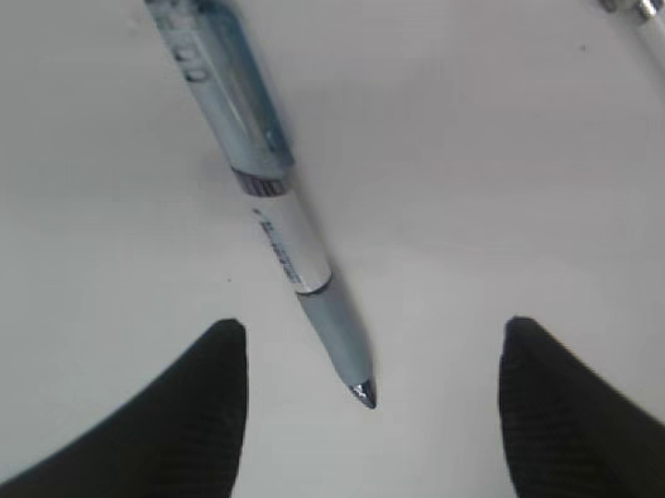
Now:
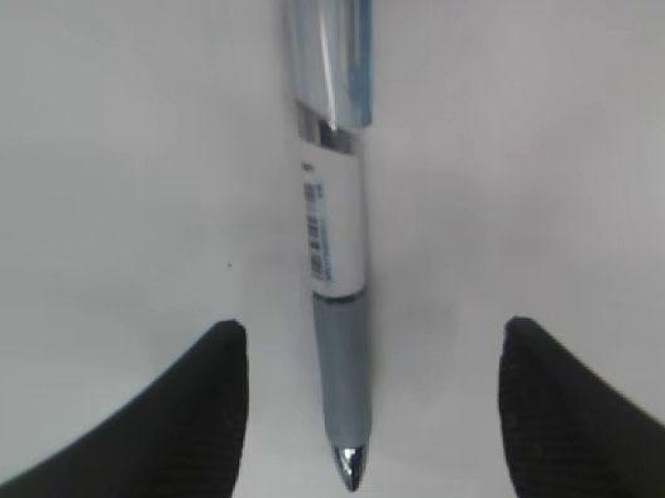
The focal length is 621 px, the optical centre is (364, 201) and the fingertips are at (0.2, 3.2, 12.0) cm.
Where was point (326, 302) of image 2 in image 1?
[306, 296]
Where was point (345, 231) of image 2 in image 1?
[301, 247]
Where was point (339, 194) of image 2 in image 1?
[286, 223]
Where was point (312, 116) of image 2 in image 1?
[246, 176]
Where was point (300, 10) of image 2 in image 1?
[208, 107]
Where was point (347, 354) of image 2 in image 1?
[334, 326]
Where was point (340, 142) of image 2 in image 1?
[274, 186]
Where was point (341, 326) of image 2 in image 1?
[324, 308]
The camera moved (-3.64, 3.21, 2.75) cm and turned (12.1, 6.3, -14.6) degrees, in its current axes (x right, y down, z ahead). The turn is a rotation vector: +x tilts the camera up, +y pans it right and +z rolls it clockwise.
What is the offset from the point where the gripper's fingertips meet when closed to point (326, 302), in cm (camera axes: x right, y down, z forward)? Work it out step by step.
Match in image 1: (306, 296)
Lens distortion: small
Without the rotation = (306, 296) rotated by (-12.1, -6.3, 14.6) degrees = (190, 410)
Disparity in x = 190 - 326 = -136 px
Pixels from centre = 190 - 364 = -174 px
Depth = (focal length × move right - pixels from centre × move ahead) / disparity = (621 × (-3.64) - (-174) × 2.75) / (-136) = (-2260.44 - (-478.5)) / (-136) = -1781.94 / (-136) = 13.1 cm
Right of the camera = (x - centre x) × depth / focal length = (326 - 364) × 13.1 / 621 = -0.8 cm
Down from the camera = (y - centre y) × depth / focal length = (302 - 201) × 13.1 / 621 = 2.1 cm
From the fingertips = (right, down, depth) - fingertips = (-0.8, 2.1, 13.1) - (0.2, 3.2, 12.0) = (-1.0, -1.1, 1.1) cm
Is that point where the fingertips would close? maybe
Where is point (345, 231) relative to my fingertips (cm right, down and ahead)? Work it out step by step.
Match in image 1: (301, 247)
Lens distortion: small
Without the rotation = (301, 247) rotated by (-12.1, -6.3, 14.6) degrees = (200, 356)
Disparity in x = 200 - 345 = -145 px
Pixels from centre = 200 - 364 = -164 px
Depth = (focal length × move right - pixels from centre × move ahead) / disparity = (621 × (-3.64) - (-164) × 2.75) / (-145) = (-2260.44 - (-451)) / (-145) = -1809.44 / (-145) = 12.5 cm
Right of the camera = (x - centre x) × depth / focal length = (345 - 364) × 12.5 / 621 = -0.4 cm
Down from the camera = (y - centre y) × depth / focal length = (231 - 201) × 12.5 / 621 = 0.6 cm
From the fingertips = (right, down, depth) - fingertips = (-0.4, 0.6, 12.5) - (0.2, 3.2, 12.0) = (-0.6, -2.6, 0.5) cm
Is that point where the fingertips would close? no
